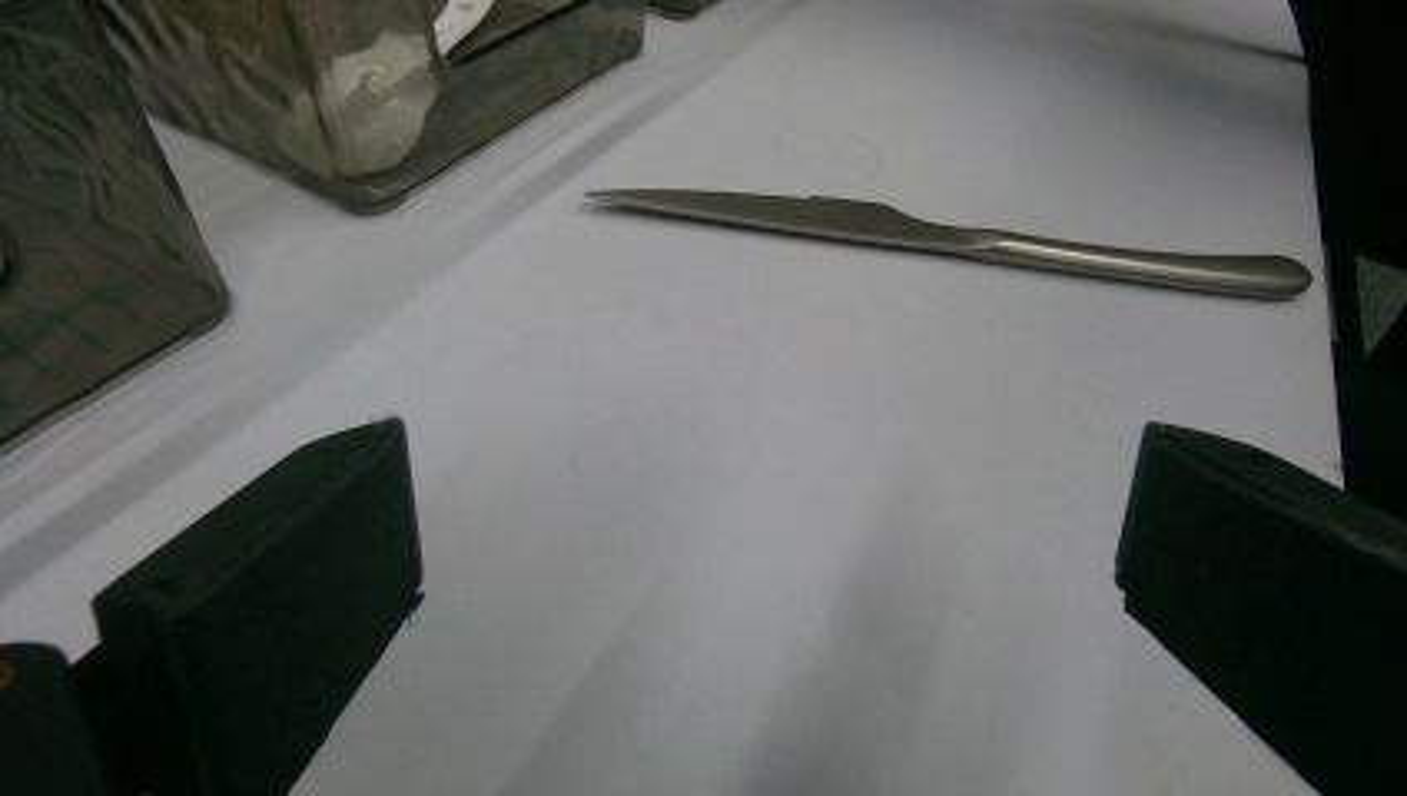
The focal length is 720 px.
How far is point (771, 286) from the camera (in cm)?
21.0
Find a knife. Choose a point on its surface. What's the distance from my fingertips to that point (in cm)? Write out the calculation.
Where the fingertips would meet: at (764, 445), depth ~ 11.4 cm
Knife: at (1269, 276), depth ~ 22.9 cm
Forward = object depth - fingertip depth = 22.9 - 11.4 = 11.5 cm
Right of the fingertips ~ 17.2 cm
Down from the fingertips ~ -4.6 cm
Distance = sqrt(forward**2 + right**2 + down**2) = sqrt(11.5**2 + 17.2**2 + (-4.6)**2) = 21.2 cm
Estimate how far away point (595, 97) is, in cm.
26.8
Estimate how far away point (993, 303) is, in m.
0.217
